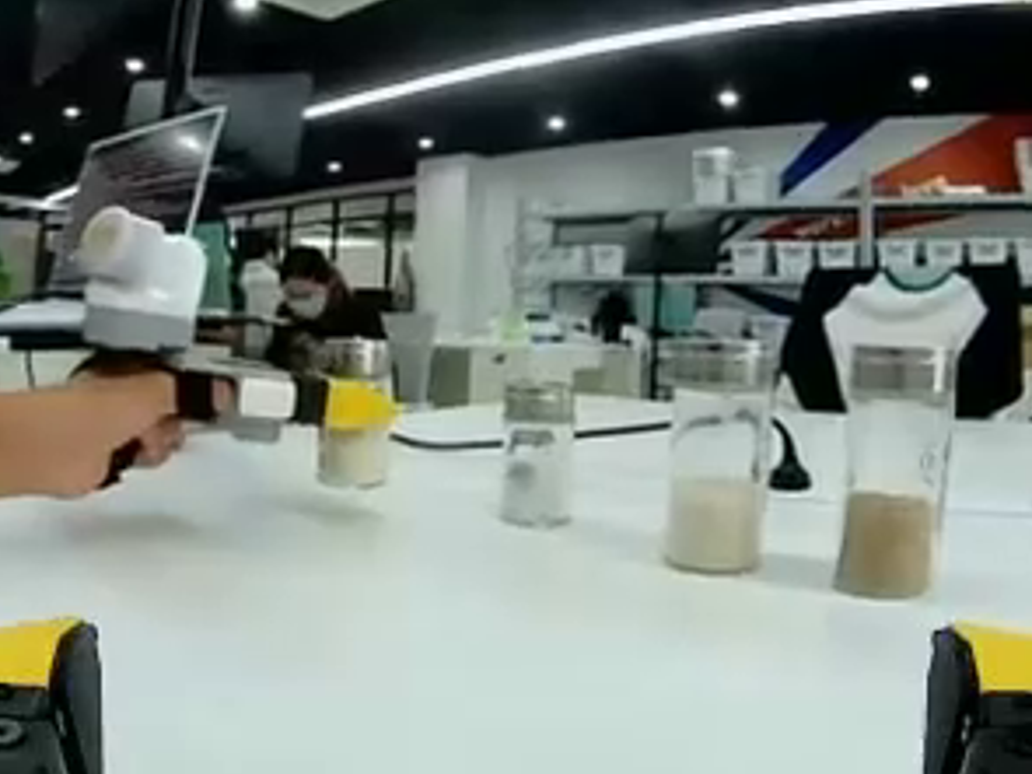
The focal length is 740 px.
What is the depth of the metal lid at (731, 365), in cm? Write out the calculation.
Real size: about 5.3 cm
Endpoints: (666, 365), (767, 365)
Size in the image = 767 - 666 = 101 px
Depth = focal length * real size / size in the image = 740 * 5.3 / 101 = 38.8 cm
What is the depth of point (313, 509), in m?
0.465
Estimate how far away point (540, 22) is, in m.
4.466
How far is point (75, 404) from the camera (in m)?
0.327
